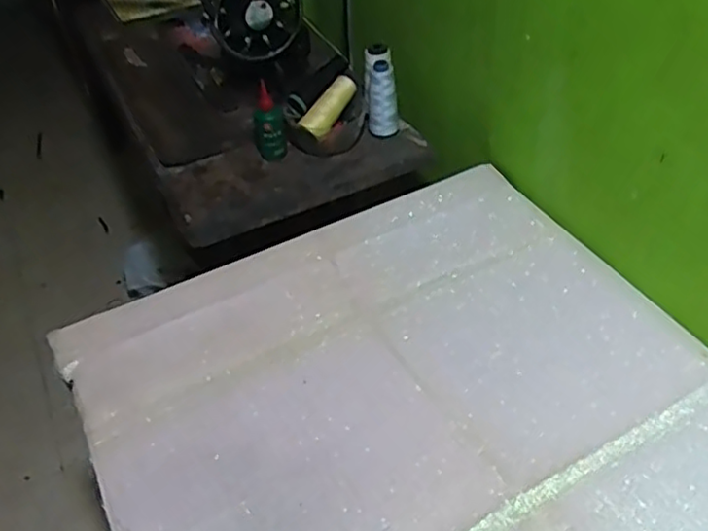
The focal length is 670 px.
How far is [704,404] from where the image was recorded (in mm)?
652

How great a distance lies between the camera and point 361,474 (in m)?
0.633

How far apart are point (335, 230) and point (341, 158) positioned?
19.9 centimetres

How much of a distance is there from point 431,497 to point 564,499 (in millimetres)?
119

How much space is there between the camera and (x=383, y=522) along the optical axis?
59.4 cm

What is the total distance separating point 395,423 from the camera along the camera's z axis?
2.203ft

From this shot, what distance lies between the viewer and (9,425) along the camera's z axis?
1681mm

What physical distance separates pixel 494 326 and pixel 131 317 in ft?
1.375

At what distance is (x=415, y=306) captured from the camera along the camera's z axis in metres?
0.779

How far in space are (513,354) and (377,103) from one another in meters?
0.476

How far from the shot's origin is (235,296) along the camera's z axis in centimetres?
80.7

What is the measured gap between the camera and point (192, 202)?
0.996 meters

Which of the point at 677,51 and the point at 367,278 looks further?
the point at 367,278

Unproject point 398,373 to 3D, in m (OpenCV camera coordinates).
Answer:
(0.048, 0.117, 0.719)

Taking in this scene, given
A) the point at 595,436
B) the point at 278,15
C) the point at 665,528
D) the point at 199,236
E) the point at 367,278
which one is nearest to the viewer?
the point at 665,528

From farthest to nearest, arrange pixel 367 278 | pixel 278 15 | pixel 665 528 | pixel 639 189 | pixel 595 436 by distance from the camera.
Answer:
pixel 278 15 → pixel 367 278 → pixel 639 189 → pixel 595 436 → pixel 665 528

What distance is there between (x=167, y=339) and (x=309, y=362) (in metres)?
0.171

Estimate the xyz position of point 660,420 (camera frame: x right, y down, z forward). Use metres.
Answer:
(0.300, 0.152, 0.643)

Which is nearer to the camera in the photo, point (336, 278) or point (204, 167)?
point (336, 278)

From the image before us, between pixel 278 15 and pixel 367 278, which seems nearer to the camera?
pixel 367 278

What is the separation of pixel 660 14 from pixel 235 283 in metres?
0.543

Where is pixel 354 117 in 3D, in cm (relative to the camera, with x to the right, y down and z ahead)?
(0.1, -23.4, 105.0)

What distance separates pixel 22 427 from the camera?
1674mm
